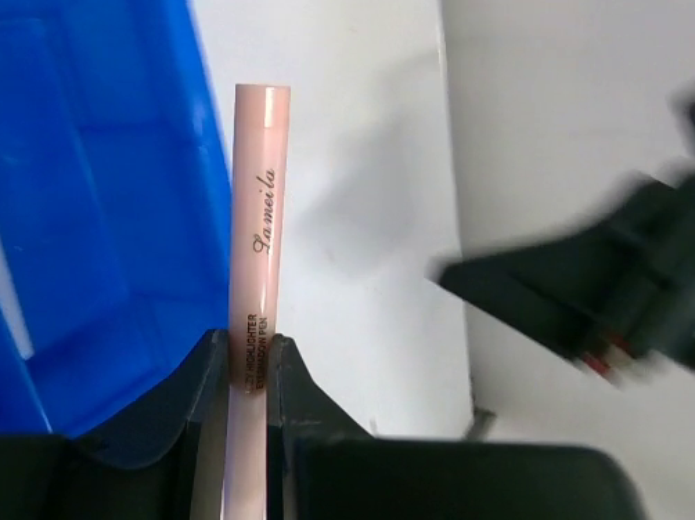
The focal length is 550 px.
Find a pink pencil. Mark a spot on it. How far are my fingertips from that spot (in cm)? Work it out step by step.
Where the fingertips would meet: at (246, 345), depth ≈ 14.9 cm
Pink pencil: at (260, 105), depth ≈ 12.4 cm
Ahead = object depth - fingertip depth = 12.4 - 14.9 = -2.5 cm
Right of the fingertips ≈ 0.4 cm
Down from the fingertips ≈ -5.8 cm
Total distance = √(ahead² + right² + down²) = √((-2.5)² + 0.4² + (-5.8)²) = 6.3 cm
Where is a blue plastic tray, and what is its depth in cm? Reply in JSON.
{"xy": [69, 44], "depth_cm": 22.3}
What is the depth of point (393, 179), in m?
0.474
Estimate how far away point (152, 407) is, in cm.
9.2
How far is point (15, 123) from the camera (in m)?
0.224
